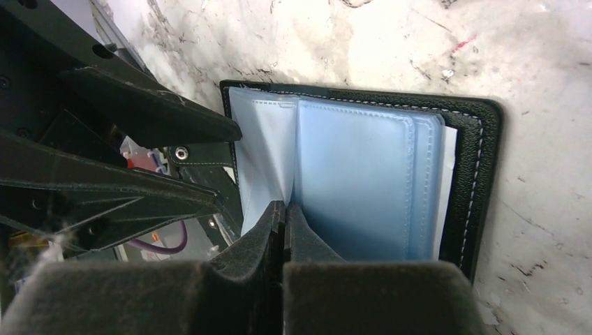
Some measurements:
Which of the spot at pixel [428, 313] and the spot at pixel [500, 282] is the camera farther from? the spot at pixel [500, 282]
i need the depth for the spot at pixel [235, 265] 0.073 m
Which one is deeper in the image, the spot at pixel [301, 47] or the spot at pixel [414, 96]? the spot at pixel [301, 47]
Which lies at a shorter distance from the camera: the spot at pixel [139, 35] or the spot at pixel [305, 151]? the spot at pixel [305, 151]
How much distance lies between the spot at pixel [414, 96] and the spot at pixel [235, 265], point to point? 0.068 m
